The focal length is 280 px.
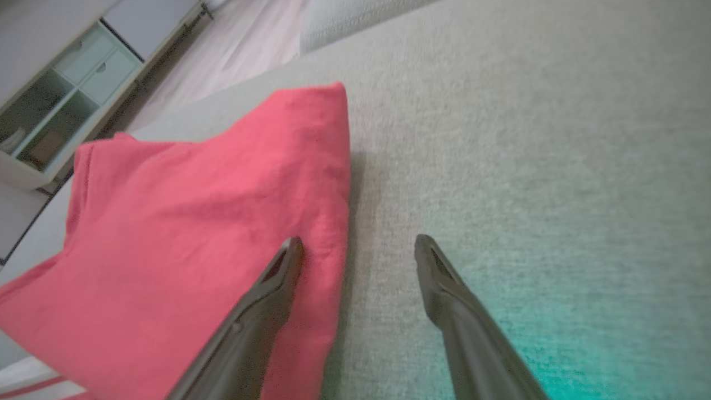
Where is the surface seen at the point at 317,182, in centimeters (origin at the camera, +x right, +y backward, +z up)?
(-1.5, -10.9, 0.7)

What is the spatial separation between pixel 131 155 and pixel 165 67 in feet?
8.76

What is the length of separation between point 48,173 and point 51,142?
0.680 feet

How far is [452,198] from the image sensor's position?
111mm

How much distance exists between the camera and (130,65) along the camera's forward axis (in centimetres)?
181.3

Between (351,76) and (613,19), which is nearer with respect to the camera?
(613,19)

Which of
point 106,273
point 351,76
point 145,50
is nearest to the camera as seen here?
point 106,273

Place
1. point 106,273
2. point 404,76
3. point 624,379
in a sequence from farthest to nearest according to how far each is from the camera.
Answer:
point 404,76 > point 106,273 > point 624,379

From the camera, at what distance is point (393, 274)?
103 mm

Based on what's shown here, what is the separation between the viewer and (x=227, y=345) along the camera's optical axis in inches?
2.39

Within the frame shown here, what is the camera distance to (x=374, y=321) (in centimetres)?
9.6

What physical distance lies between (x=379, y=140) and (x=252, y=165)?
65mm

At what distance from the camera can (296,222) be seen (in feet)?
0.34

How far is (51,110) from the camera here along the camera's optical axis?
145.6 centimetres

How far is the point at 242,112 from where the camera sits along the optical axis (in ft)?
0.80

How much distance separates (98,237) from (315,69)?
0.19 meters

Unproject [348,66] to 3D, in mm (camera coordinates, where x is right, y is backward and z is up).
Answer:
(-5, -214, 99)

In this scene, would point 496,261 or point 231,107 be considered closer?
point 496,261

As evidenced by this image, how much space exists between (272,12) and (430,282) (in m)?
2.21

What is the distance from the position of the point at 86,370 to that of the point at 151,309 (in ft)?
0.13

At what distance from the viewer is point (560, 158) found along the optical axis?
0.337 feet

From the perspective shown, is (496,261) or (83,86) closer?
(496,261)

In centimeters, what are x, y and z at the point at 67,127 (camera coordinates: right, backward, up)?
(-167.1, -155.3, 42.3)
